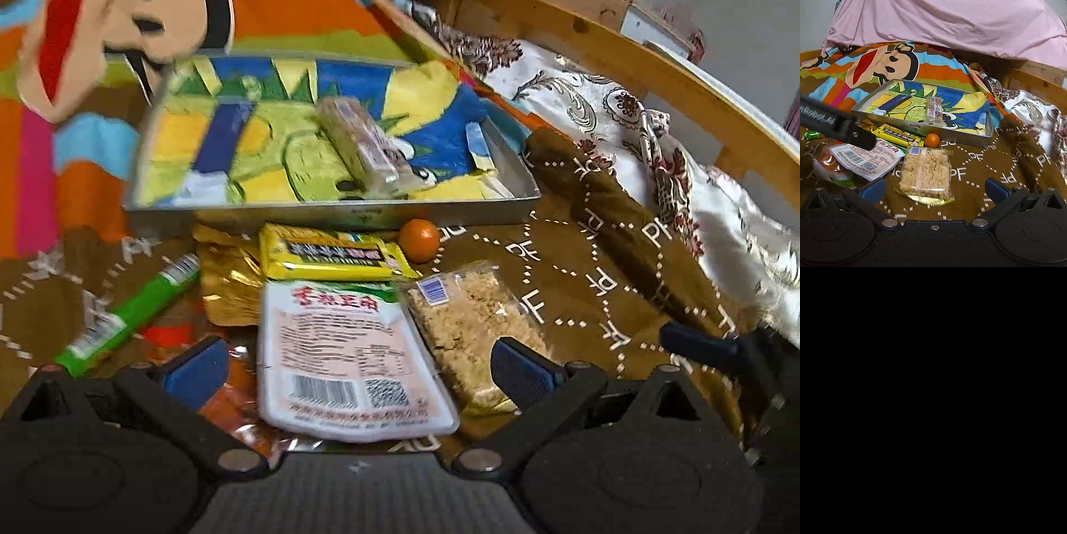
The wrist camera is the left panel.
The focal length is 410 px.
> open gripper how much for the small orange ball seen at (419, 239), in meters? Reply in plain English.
I'd estimate 0.034 metres.
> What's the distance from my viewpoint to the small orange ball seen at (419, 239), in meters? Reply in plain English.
It's about 0.318 metres away.
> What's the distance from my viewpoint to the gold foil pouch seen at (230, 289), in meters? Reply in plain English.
About 0.240 metres.
